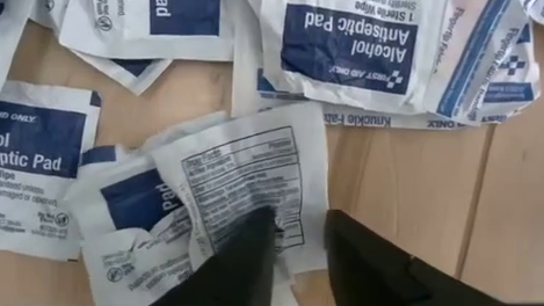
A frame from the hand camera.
how far is it the surface at (306, 64) to the surface at (516, 59)
(Unit: m) Approximately 0.062 meters
Estimate depth: the surface at (306, 64). (Unit: m) Approximately 0.101 meters
please estimate depth for the surface at (94, 172)
(Unit: m) Approximately 0.105 meters
Tell me the distance from the camera to the surface at (516, 59). (Unit: m) Approximately 0.110 meters
How far does the surface at (514, 196) lie from the point of view of this shot in m? Approximately 0.115 meters
Please report the distance between the lens and the surface at (470, 223). (Unit: m) Approximately 0.114 meters
